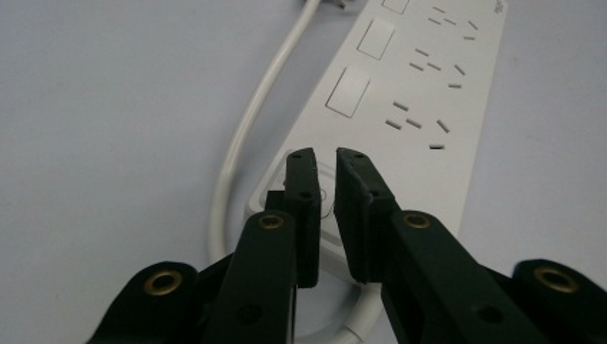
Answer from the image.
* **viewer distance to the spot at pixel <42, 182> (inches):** 5.3
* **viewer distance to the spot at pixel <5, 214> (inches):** 5.0
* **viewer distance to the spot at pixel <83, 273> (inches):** 4.9
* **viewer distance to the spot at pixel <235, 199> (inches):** 5.8
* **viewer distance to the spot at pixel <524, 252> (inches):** 6.3
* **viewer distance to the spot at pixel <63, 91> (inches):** 6.1
